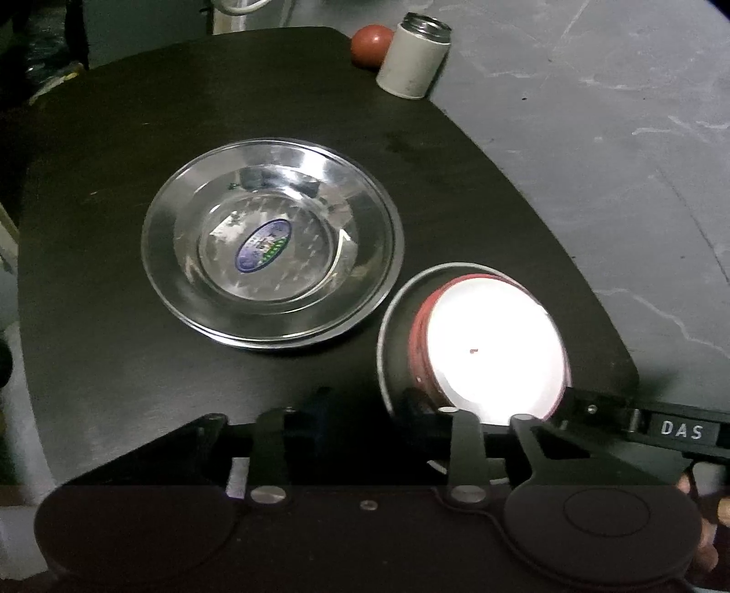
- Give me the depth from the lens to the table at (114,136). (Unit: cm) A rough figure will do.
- 23 centimetres
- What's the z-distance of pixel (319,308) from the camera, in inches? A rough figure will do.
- 8 inches
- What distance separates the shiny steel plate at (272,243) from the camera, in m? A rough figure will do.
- 0.22 metres
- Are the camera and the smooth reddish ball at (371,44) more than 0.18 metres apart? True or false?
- true
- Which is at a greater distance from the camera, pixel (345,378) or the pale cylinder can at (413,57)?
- the pale cylinder can at (413,57)
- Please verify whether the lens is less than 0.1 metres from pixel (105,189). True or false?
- false
